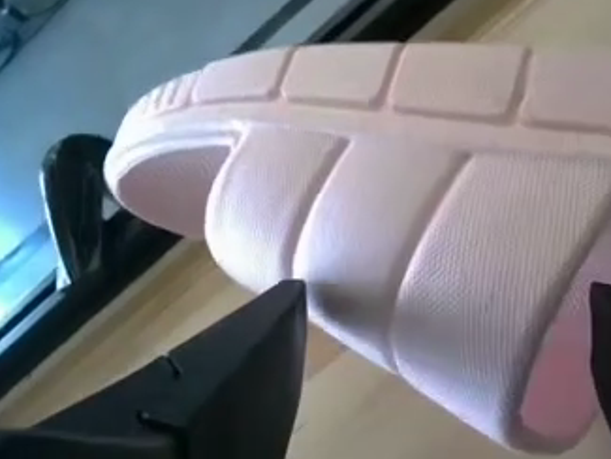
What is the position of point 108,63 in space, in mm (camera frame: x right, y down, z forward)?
(-621, -536, 2051)

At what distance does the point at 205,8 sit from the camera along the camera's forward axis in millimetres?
1878

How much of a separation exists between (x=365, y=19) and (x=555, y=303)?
0.607 ft

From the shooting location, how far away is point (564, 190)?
89 millimetres

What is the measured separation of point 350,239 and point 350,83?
3.1 centimetres

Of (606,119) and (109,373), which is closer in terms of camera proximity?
(606,119)

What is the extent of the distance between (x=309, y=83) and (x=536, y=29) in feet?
0.450

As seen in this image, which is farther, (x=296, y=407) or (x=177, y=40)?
(x=177, y=40)

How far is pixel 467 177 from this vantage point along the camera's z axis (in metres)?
0.098

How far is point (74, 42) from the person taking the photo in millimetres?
2235

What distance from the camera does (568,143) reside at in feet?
0.303

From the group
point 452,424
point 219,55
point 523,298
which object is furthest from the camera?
point 219,55

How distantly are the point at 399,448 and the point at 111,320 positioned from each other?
15.8cm

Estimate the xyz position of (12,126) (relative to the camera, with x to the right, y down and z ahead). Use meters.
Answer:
(-0.975, -0.350, 2.217)

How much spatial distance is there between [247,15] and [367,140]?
68.60 inches

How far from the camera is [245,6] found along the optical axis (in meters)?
1.769

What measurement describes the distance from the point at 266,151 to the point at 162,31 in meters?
1.982

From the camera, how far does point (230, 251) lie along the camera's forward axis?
123 mm

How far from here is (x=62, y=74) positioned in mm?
2177

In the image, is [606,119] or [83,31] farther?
[83,31]

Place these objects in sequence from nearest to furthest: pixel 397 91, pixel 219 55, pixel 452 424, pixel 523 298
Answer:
pixel 523 298 < pixel 397 91 < pixel 452 424 < pixel 219 55

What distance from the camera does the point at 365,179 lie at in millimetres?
106

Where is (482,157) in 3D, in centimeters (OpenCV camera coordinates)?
(2.9, -1.2, 9.8)
